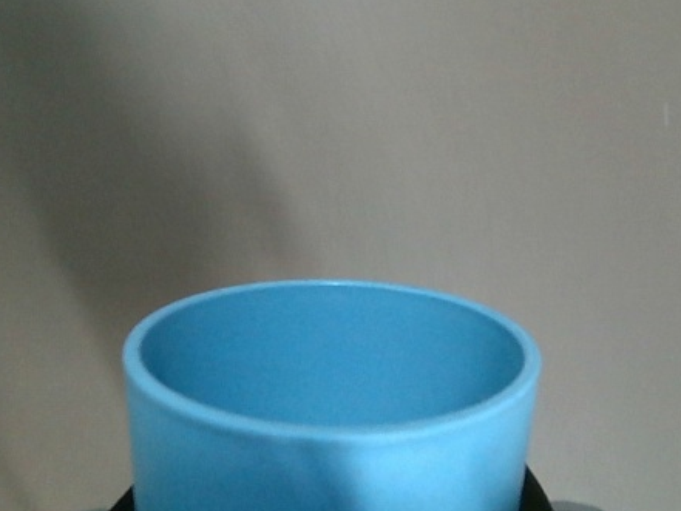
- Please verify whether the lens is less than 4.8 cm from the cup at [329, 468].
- Nope.
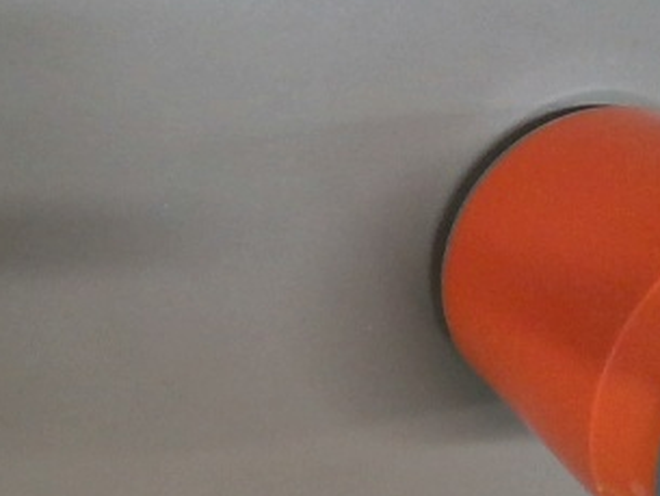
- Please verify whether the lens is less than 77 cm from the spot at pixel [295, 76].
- Yep.
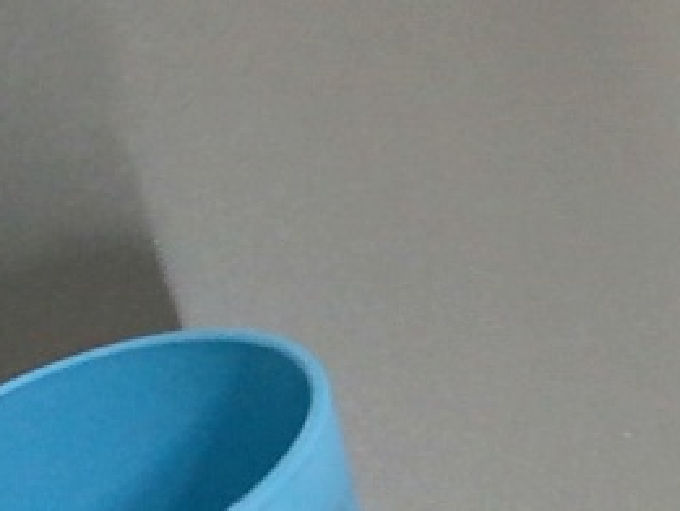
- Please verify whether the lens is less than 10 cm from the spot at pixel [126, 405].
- Nope.
